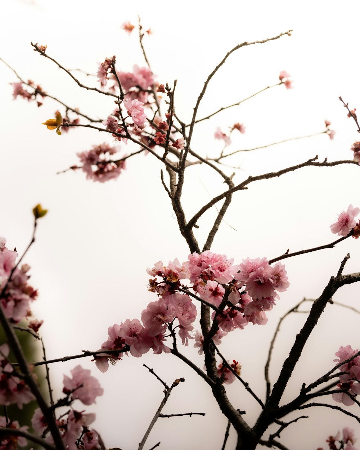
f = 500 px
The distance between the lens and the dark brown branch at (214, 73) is 0.496 metres.
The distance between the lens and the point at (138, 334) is 0.429 metres.
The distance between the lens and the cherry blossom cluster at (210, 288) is 0.460 metres.
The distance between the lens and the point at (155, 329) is 0.423 metres.
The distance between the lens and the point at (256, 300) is 0.421 metres.
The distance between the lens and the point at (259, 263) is 0.419 metres.
